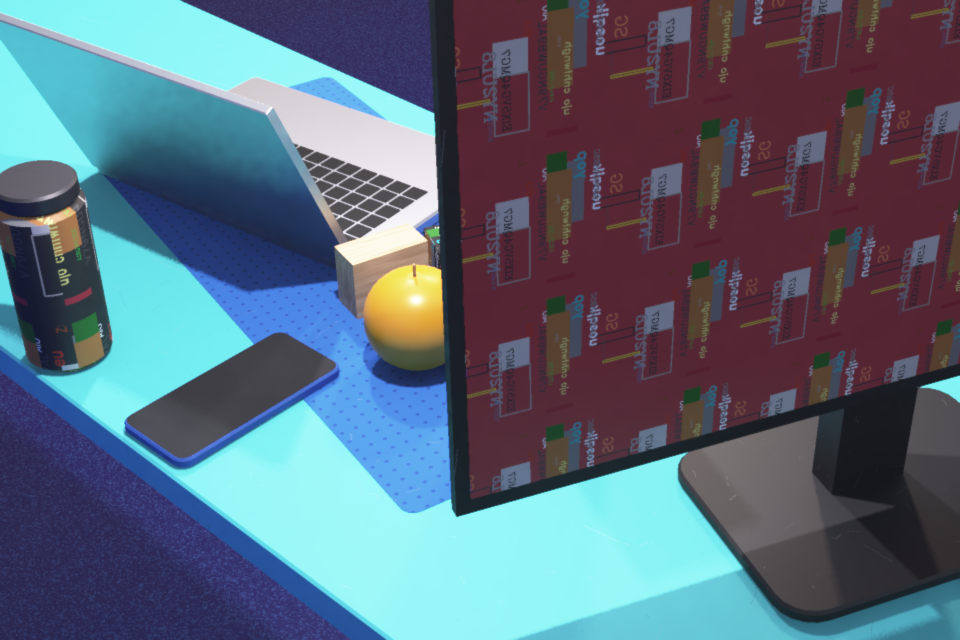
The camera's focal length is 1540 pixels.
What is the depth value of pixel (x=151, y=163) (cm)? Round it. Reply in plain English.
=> Maybe 132 centimeters.
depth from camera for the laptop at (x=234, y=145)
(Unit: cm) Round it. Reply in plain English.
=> I'd say 118 centimeters.
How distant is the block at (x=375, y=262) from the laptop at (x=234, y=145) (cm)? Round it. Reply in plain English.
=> It's about 14 centimeters.
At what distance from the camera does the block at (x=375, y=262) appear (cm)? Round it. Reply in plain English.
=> About 119 centimeters from the camera.
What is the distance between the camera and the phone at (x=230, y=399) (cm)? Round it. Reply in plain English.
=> That's 112 centimeters.
